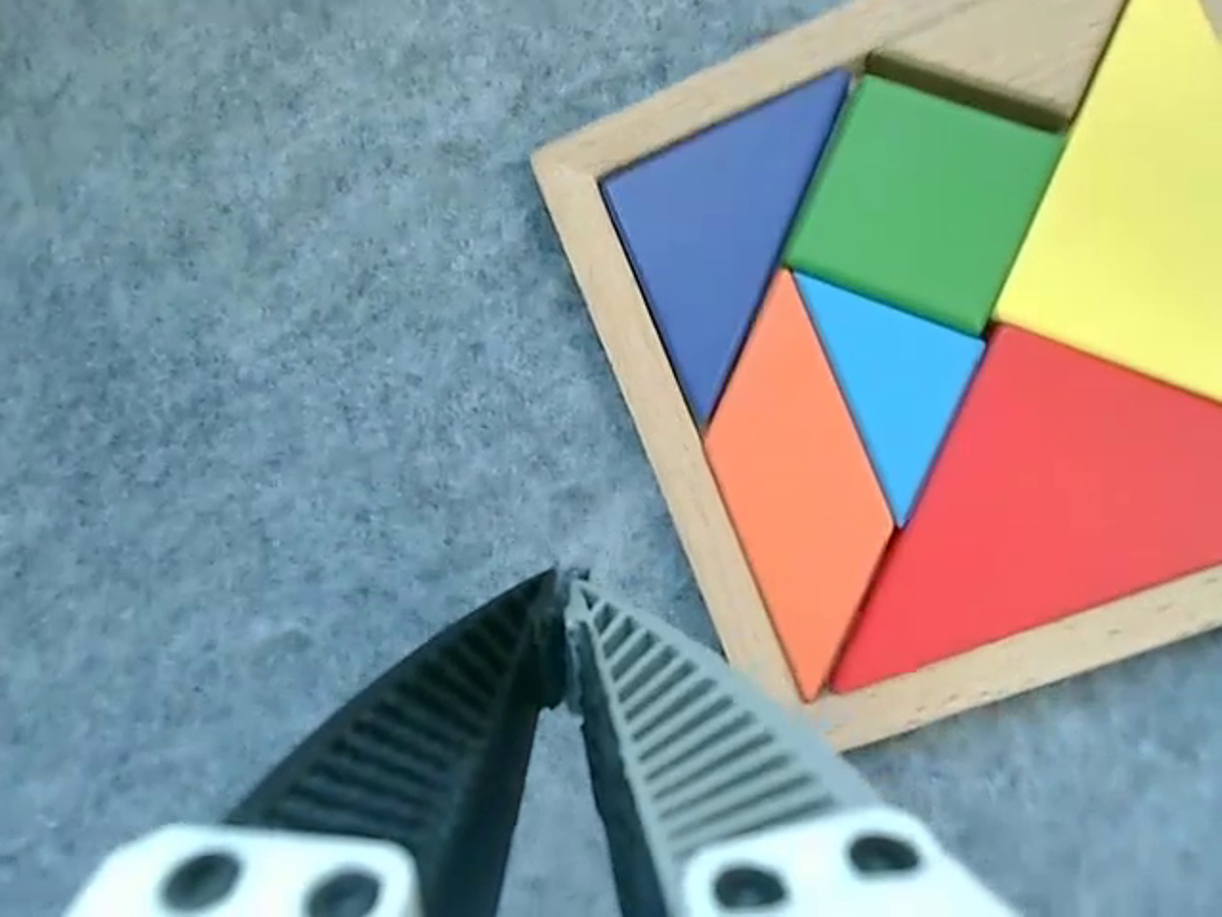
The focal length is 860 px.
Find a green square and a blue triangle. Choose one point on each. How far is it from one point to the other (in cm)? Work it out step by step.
Green square: pixel (927, 190), depth ≈ 14.3 cm
Blue triangle: pixel (902, 367), depth ≈ 14.4 cm
Gap in the image plane ≈ 2.9 cm
Depth gap = 14.4 − 14.3 = 0.1 cm
Total distance = √(gap in the image plane² + depth gap²) = √(2.9² + 0.1²) = 2.9 cm
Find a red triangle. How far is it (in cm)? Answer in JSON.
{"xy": [1072, 497], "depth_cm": 13.9}
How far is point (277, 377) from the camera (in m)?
0.175
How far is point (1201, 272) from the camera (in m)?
0.135
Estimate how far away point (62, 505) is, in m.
0.183
